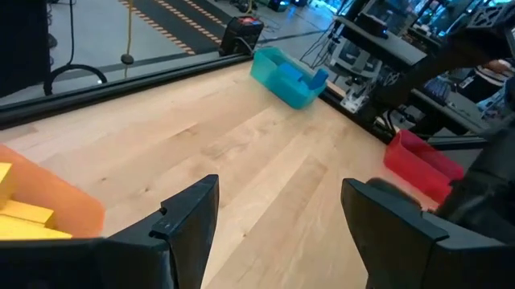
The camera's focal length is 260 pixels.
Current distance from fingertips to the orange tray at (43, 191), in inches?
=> 10.3 in.
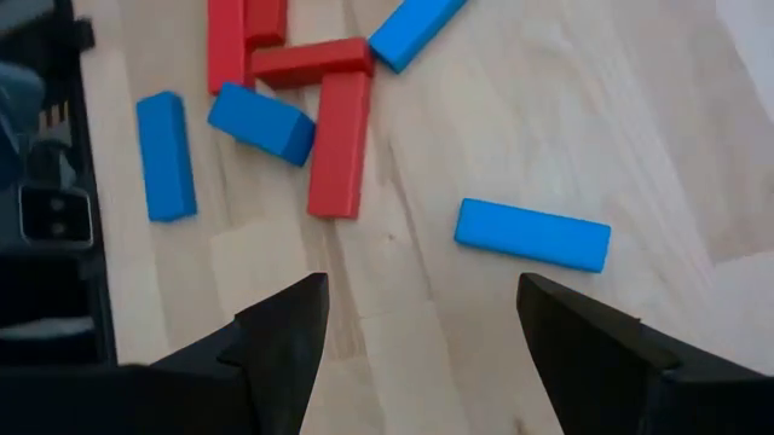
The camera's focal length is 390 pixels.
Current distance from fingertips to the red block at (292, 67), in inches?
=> 7.4 in.
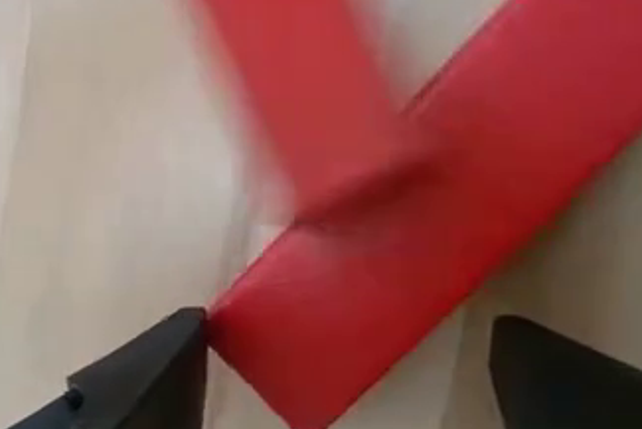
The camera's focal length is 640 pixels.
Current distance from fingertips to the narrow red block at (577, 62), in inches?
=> 2.3 in.
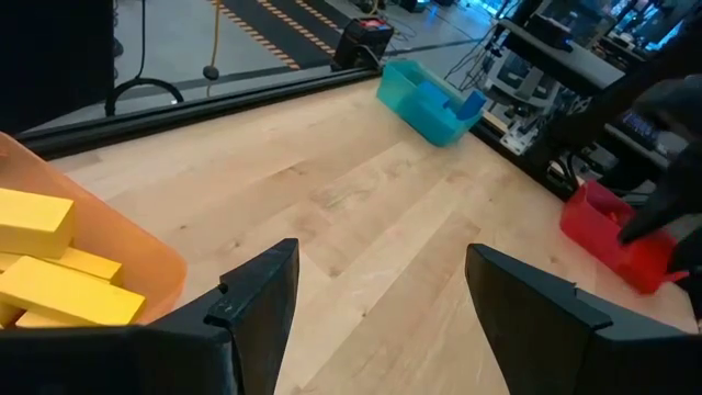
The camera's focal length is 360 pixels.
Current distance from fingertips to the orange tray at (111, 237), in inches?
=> 9.6 in.
